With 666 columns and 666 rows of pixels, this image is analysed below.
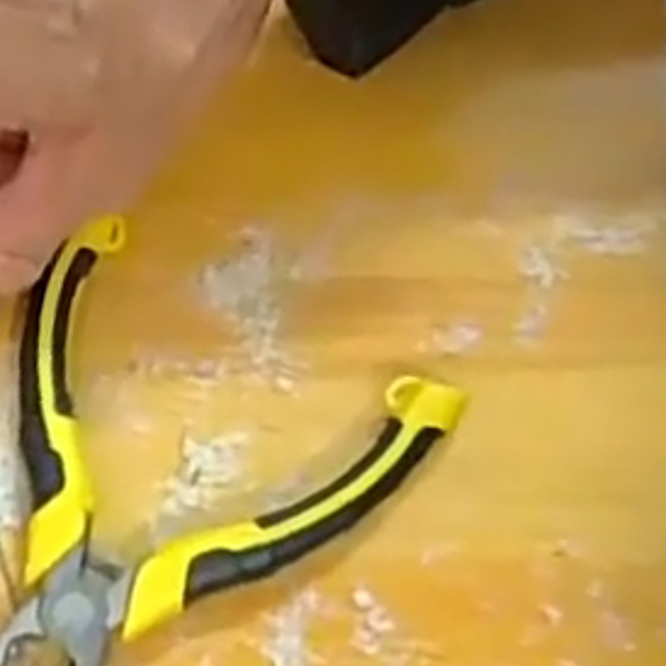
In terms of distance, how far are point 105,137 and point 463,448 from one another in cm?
11.7

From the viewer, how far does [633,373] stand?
1.280 feet

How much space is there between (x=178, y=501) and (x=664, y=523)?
118 millimetres

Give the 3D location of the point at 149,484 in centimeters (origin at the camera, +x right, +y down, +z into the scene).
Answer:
(-4.5, 3.7, 37.7)

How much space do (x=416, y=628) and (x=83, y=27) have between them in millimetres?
159

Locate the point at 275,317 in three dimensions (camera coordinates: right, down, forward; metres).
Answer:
(-0.014, -0.004, 0.389)

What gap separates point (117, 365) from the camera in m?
0.386

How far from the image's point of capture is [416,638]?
1.214 ft

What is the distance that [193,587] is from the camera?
361 mm

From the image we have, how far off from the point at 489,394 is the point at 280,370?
5.2 cm

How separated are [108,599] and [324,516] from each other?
54 mm

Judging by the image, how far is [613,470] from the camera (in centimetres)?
38.5

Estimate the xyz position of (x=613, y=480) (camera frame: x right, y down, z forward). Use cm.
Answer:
(6.8, 3.6, 38.4)

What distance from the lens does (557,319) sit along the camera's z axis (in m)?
0.394

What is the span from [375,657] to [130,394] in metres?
0.088

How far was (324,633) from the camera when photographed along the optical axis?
14.52 inches

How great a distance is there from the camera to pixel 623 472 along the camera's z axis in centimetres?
38.5

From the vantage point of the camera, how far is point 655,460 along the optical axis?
0.385 m
